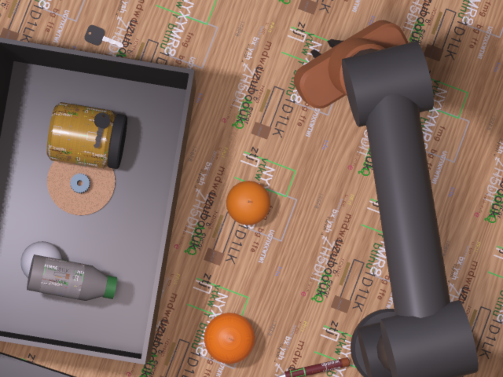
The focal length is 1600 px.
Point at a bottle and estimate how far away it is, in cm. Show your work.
Pixel: (69, 279)
Edges: (29, 272), (115, 288)
Size in the image = sqrt((115 - 29)^2 + (288 - 272)^2) = 87 px
Actual size: about 11.5 cm
Distance from the camera = focal length * actual size / size in the image = 1600 * 11.5 / 87 = 211.5 cm
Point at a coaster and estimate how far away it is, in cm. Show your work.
Pixel: (85, 199)
Edges: (47, 186), (112, 193)
Size in the image = sqrt((112 - 47)^2 + (193 - 186)^2) = 65 px
Actual size: about 9.0 cm
Distance from the camera = focal length * actual size / size in the image = 1600 * 9.0 / 65 = 221.5 cm
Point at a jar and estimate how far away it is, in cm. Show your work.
Pixel: (82, 135)
Edges: (48, 130), (124, 142)
Size in the image = sqrt((124 - 48)^2 + (142 - 130)^2) = 77 px
Actual size: about 10.2 cm
Distance from the camera = focal length * actual size / size in the image = 1600 * 10.2 / 77 = 211.9 cm
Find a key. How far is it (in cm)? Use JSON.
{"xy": [100, 126], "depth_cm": 212.4}
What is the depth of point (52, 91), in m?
2.213
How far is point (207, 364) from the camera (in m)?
2.194
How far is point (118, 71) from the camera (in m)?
2.139
